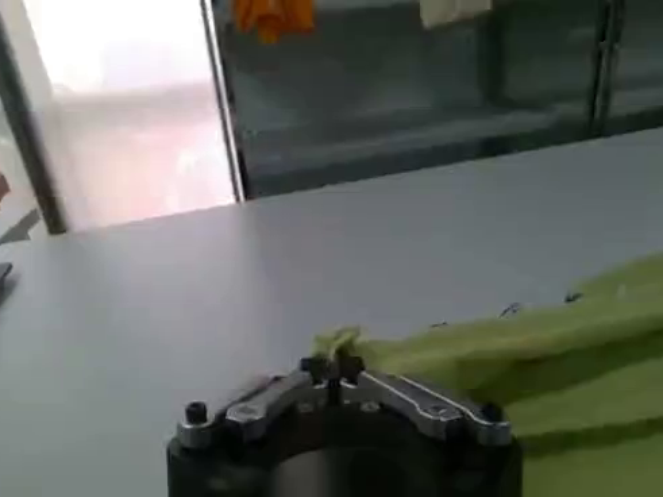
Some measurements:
What is the true 3D distance from the spot at pixel 625,95 to the spot at pixel 481,354? Report lengths in inches.
It's about 62.4 inches.
The spot at pixel 69,292: more than 28 inches from the lens or not?
Nope.
Distance of the spot at pixel 123,245 relative to the spot at pixel 87,312? Report lengths in inches.
Best guess: 5.9 inches.
Is the separation between the spot at pixel 481,354 and the camera under 17 inches?
Yep.
Tell me the distance from the viewpoint to the spot at pixel 87,312. Report lengths in inches.
Estimated at 14.2 inches.
Looking at this photo, is the spot at pixel 625,95 or the spot at pixel 123,245 farther from where the picture was taken?
The spot at pixel 625,95 is the farther one.
So how far away from us is the spot at pixel 382,43 in this picture? Report lengths in inches.
The spot at pixel 382,43 sits about 57.9 inches away.
Please tell me the depth of the spot at pixel 85,212 as seen from the camera. Report lengths in inches.
Somewhere near 64.1 inches.
